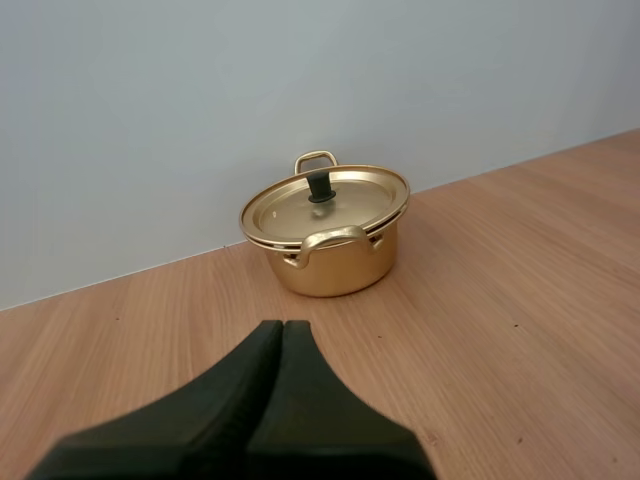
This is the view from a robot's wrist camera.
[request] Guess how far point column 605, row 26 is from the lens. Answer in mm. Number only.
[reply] 497
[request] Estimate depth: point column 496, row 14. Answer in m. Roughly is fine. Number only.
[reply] 0.46
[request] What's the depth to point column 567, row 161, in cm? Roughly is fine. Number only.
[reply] 53
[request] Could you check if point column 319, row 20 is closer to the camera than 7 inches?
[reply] No.
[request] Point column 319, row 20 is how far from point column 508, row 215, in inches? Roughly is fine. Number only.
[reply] 12
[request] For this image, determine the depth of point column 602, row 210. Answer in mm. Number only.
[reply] 413
